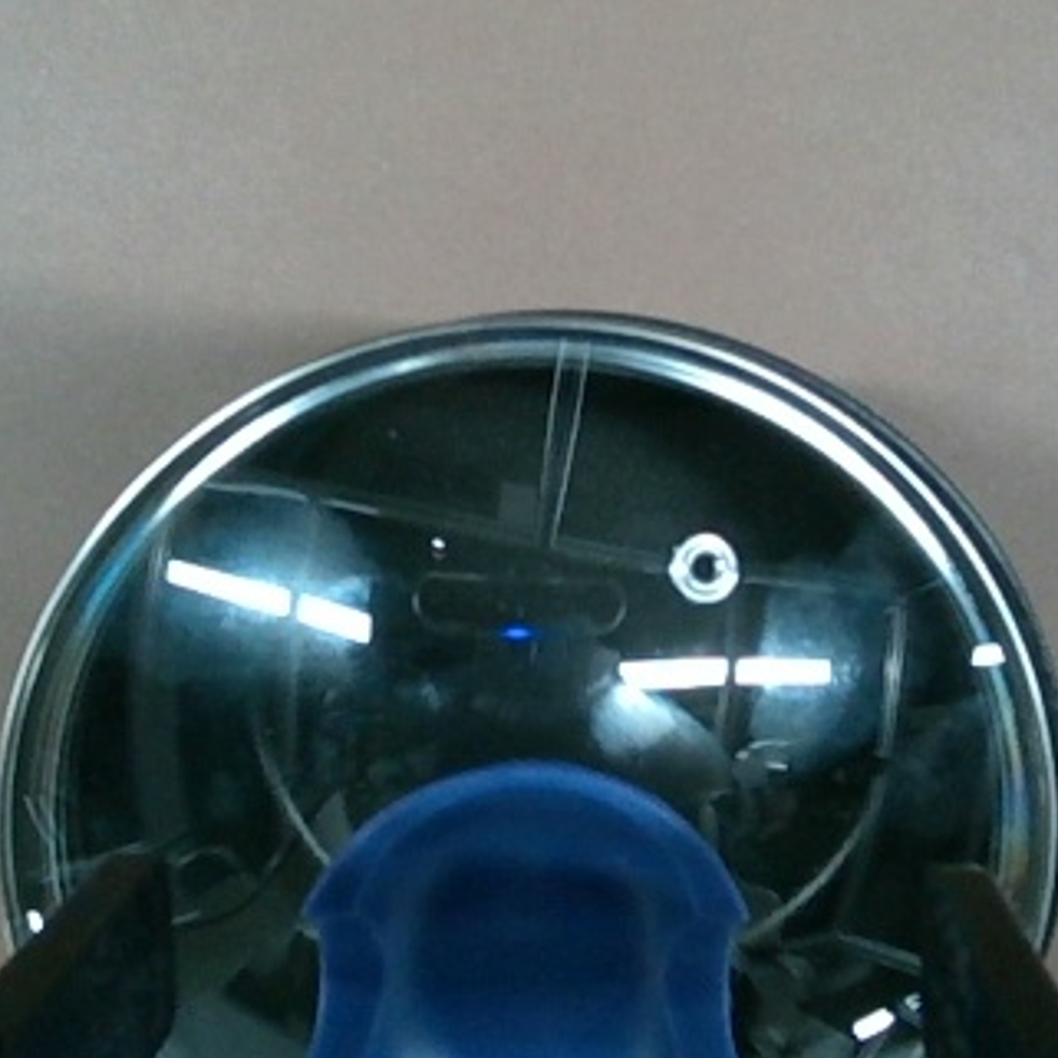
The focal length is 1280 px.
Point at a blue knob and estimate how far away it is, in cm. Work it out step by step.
Pixel: (519, 987)
Opposite edges: (318, 993), (730, 993)
Span in pixels = 730 − 318 = 412 px
Actual span ≈ 5.3 cm
Depth = focal length × actual span ÷ span in pixels = 1280 × 5.3 ÷ 412 = 16.5 cm
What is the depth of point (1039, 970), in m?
0.124
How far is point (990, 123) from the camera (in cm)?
27.8
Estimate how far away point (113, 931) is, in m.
0.133
